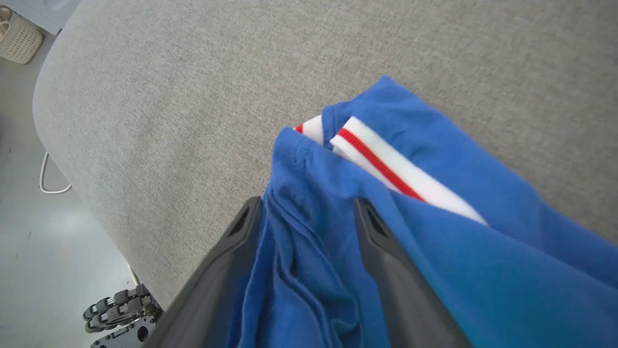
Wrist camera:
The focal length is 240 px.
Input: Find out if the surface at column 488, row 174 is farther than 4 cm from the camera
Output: Yes
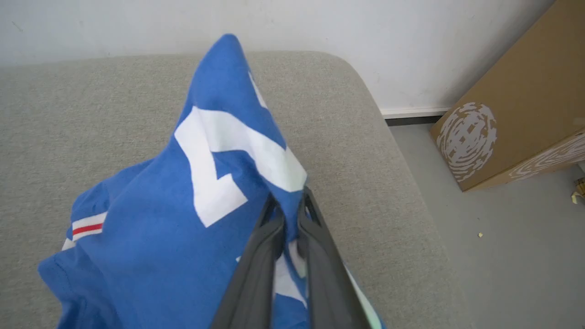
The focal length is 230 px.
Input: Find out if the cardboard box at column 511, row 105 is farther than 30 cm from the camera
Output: Yes
